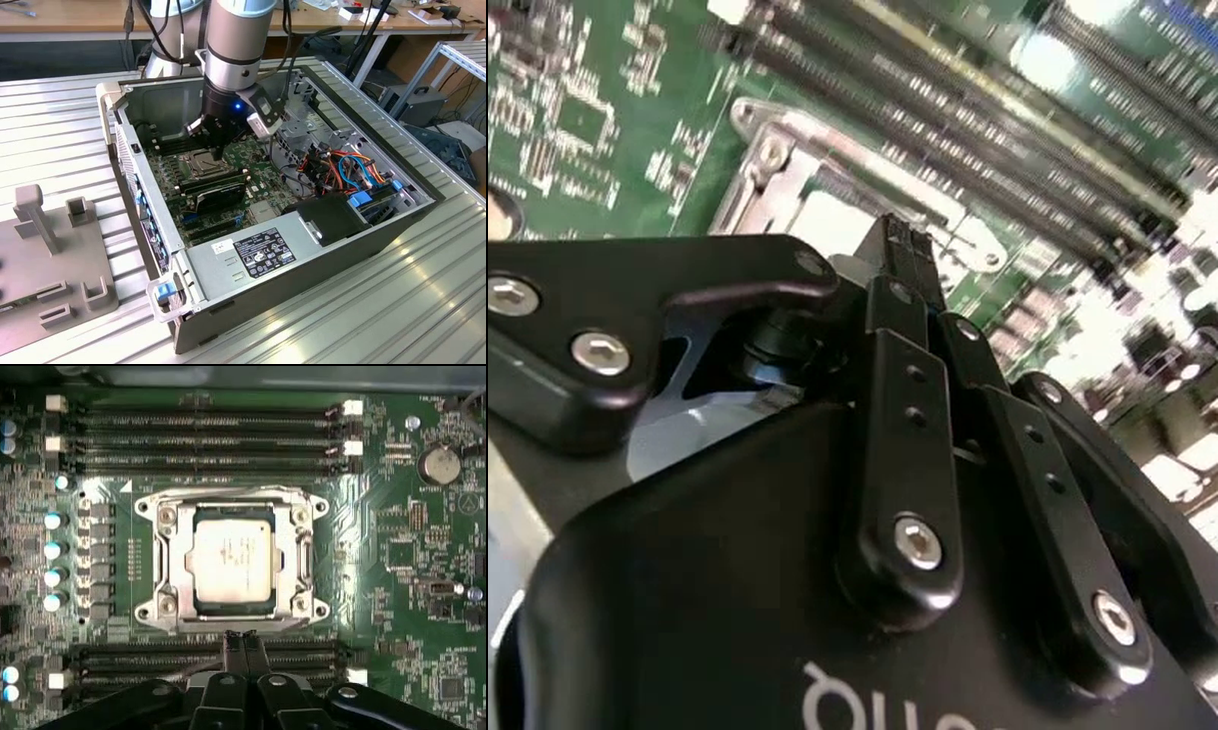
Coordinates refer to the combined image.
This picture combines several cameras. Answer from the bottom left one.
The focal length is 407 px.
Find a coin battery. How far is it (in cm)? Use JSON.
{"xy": [438, 462], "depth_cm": 22.0}
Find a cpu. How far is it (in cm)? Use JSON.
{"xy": [233, 559], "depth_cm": 21.1}
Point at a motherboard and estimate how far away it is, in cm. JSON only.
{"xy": [408, 559], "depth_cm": 22.4}
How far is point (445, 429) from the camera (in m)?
0.23
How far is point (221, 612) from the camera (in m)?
0.21
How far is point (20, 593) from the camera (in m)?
0.21
